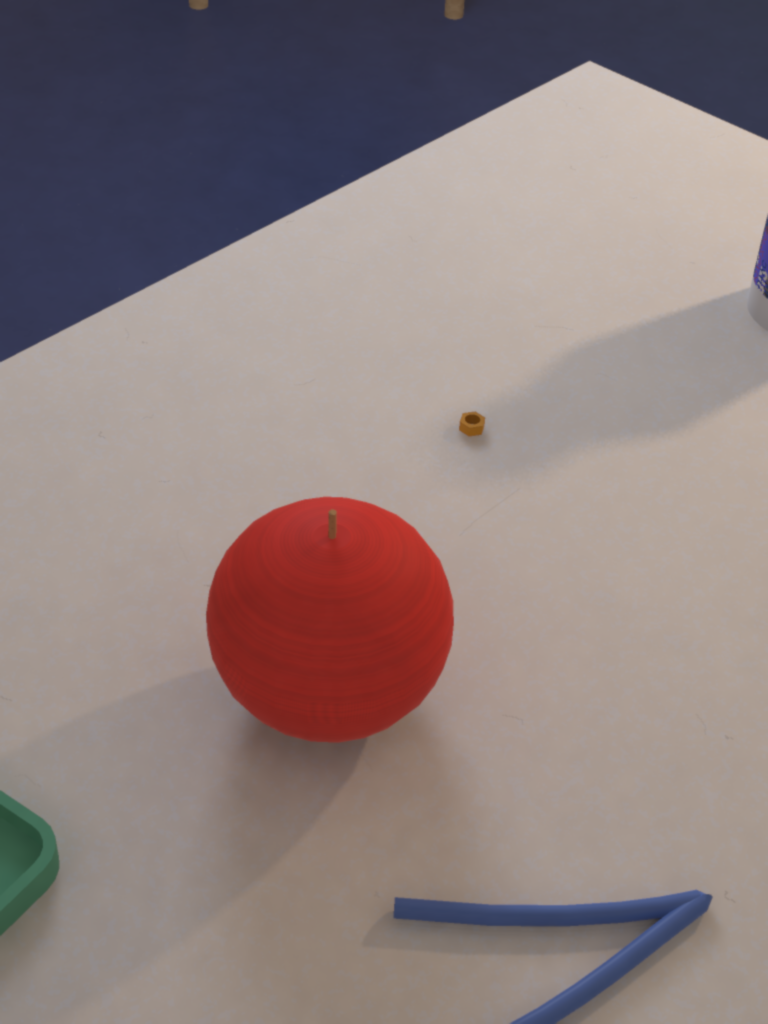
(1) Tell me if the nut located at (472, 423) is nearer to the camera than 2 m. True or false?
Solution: true
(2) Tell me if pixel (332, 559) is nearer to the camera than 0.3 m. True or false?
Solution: false
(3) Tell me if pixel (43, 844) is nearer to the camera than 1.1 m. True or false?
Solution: true
